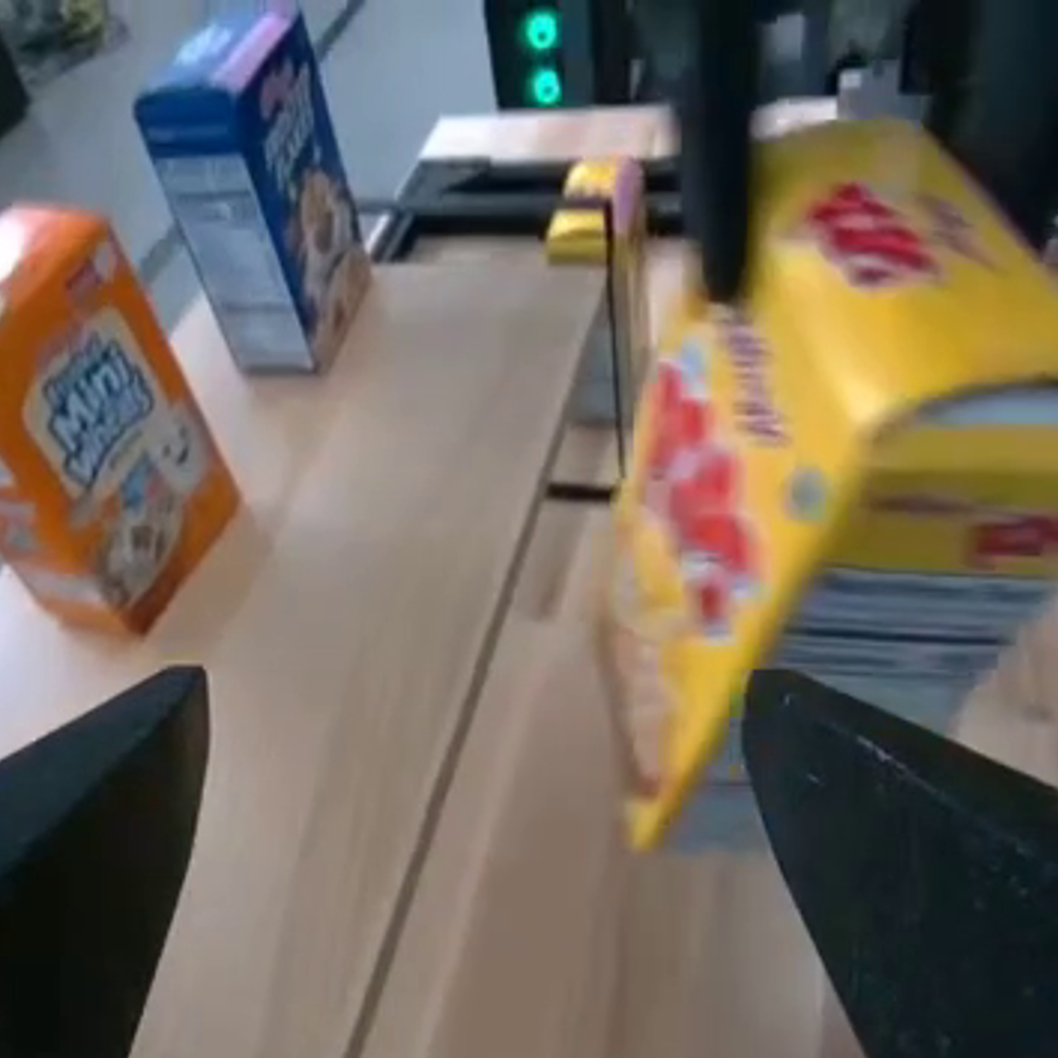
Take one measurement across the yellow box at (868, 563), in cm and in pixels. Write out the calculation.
Physical size ≈ 7.9 cm
Edges: (650, 382), (990, 665)
Size in the image = √((990 - 650)² + (665 - 382)²) = 442 px
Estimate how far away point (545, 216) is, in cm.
70.0
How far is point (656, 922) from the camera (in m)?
0.381
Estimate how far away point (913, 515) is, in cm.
12.3
